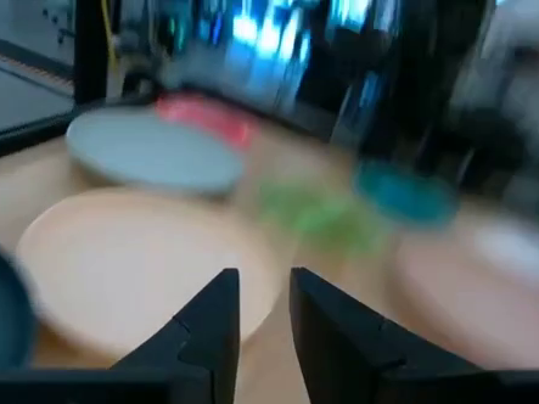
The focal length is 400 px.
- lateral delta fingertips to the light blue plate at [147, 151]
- About 11.1 cm to the left, I think.
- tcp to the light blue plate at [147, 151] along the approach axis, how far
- The light blue plate at [147, 151]: 40.7 cm.
